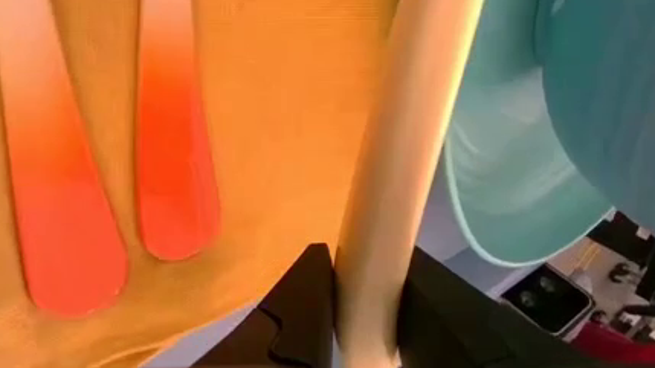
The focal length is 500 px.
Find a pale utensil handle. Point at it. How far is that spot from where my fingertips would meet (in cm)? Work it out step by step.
Where the fingertips would meet: pixel (355, 259), depth ≈ 11.0 cm
Pale utensil handle: pixel (405, 136), depth ≈ 8.1 cm
Forward = object depth − fingertip depth = 8.1 − 11.0 = -2.9 cm
Right of the fingertips ≈ 0.6 cm
Down from the fingertips ≈ -2.5 cm
Straight-line distance = √(forward² + right² + down²) = √((-2.9)² + 0.6² + (-2.5)²) = 3.9 cm
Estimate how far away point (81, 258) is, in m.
0.112
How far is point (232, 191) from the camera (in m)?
0.132
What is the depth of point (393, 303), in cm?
8.8
